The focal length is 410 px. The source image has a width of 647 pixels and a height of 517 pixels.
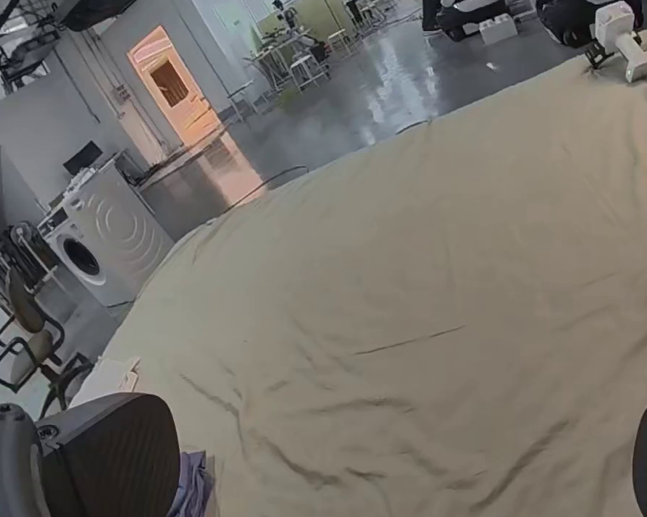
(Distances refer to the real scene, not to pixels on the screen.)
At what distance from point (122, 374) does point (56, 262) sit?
6626 millimetres

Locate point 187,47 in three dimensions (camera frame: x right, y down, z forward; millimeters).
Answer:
(-2677, -3727, 6726)

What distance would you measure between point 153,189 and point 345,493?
662.4cm

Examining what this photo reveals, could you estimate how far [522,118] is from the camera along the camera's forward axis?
84.4 centimetres

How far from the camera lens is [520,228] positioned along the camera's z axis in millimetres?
595

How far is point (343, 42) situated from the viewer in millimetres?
6452

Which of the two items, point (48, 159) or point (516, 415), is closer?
point (516, 415)

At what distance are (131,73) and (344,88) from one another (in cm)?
520.1

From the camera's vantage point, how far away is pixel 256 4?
686.6 centimetres

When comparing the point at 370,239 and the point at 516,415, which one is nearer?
the point at 516,415

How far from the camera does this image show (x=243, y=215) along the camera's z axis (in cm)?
135.9

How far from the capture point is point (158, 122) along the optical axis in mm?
7696

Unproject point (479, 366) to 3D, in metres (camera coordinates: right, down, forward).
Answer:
(0.186, 0.137, 0.472)

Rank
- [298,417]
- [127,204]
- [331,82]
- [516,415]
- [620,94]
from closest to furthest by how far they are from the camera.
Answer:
[516,415], [298,417], [620,94], [127,204], [331,82]

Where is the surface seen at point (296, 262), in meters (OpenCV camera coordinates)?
(-0.060, 0.010, 0.917)

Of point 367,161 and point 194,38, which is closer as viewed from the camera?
point 367,161

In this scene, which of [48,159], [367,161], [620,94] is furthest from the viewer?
[48,159]

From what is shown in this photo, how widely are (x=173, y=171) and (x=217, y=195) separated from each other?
119.95 inches

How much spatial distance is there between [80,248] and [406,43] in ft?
14.479

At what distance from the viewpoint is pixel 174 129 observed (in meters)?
7.745

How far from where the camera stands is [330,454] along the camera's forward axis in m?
0.503

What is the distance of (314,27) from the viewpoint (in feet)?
21.178

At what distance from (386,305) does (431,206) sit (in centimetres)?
24.7
